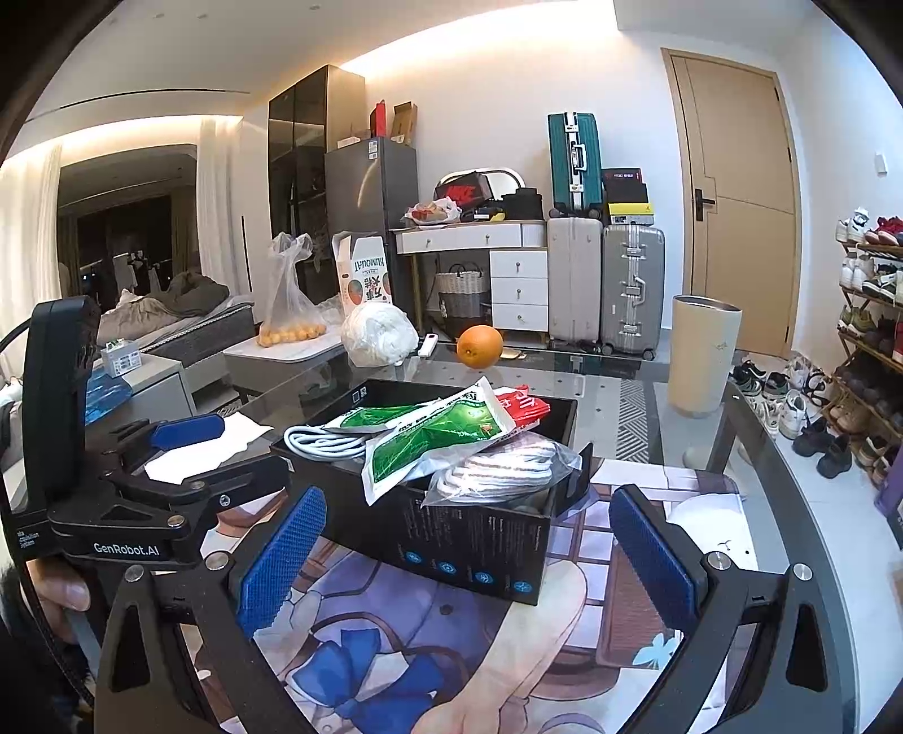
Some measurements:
| width of the orange at pixel (481, 345) | 7 centimetres. |
| the black box at pixel (481, 549) to the white paper at pixel (176, 464) dist | 38 centimetres. |
| shallower of the white paper at pixel (176, 464) and the black box at pixel (481, 549) | The black box. |
